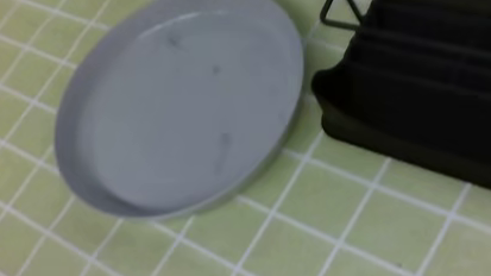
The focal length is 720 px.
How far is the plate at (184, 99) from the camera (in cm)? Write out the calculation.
Actual span ≈ 18.6 cm
Edges: (84, 201), (279, 6)
Span in pixels = √((279 - 84)² + (201 - 6)²) = 276 px
Depth = focal length · actual span / span in pixels = 720 · 18.6 / 276 = 48.5 cm
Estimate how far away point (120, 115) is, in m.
0.513
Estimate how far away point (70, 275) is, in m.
0.468
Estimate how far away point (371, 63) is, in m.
0.433
